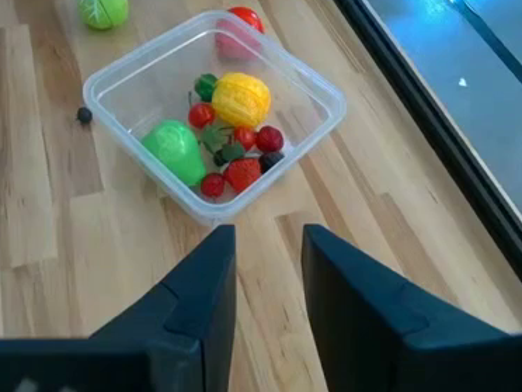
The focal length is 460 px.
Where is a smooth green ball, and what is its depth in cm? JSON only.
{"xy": [103, 4], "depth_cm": 48.4}
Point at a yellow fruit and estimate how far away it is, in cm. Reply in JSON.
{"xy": [240, 101], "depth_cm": 41.2}
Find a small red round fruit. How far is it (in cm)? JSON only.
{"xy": [212, 183], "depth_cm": 38.6}
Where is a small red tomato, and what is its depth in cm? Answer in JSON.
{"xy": [199, 113], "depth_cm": 41.7}
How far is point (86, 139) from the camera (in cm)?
42.5
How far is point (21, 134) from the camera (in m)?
0.422
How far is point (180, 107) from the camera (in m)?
0.455
